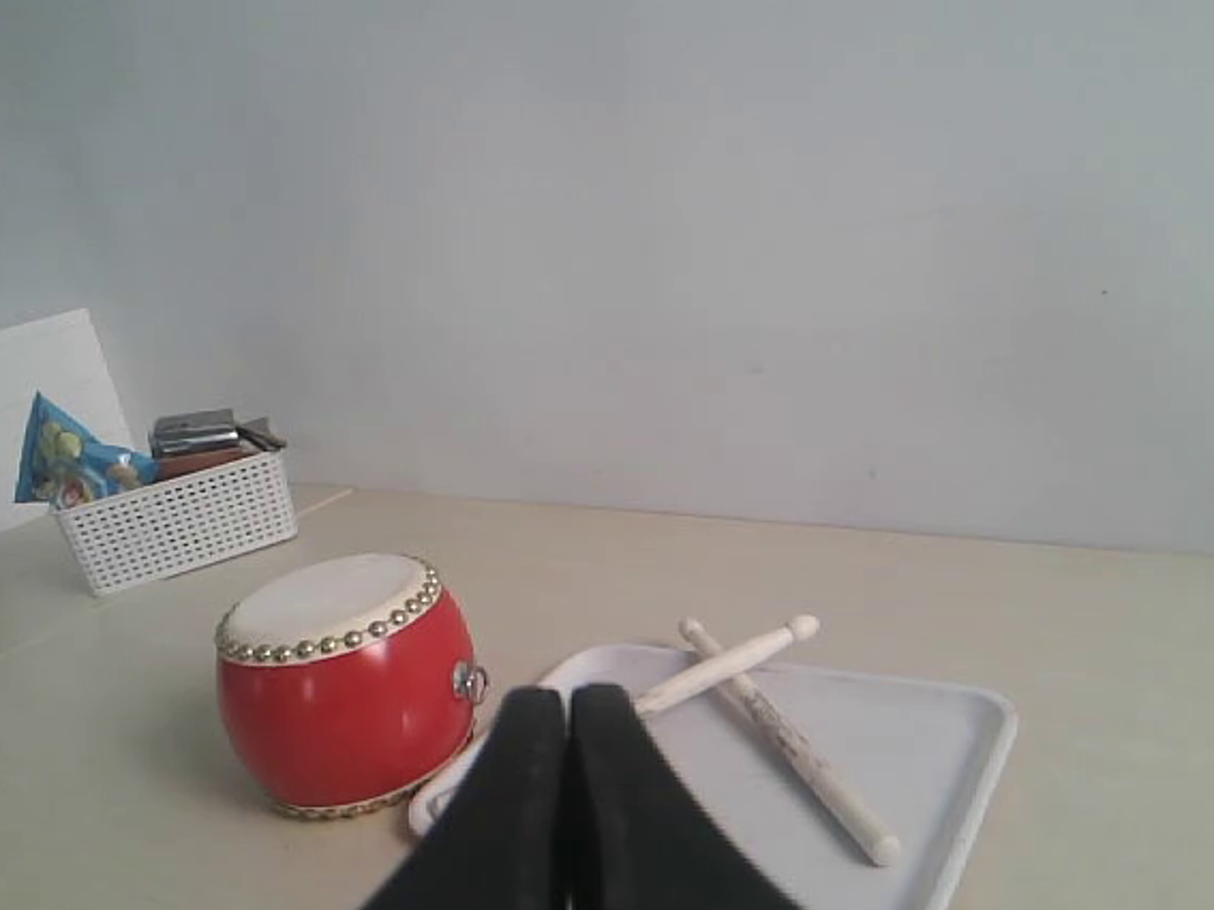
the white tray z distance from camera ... 18.7 inches
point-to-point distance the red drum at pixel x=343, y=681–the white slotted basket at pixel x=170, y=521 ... 20.3 inches
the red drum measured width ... 5.3 inches
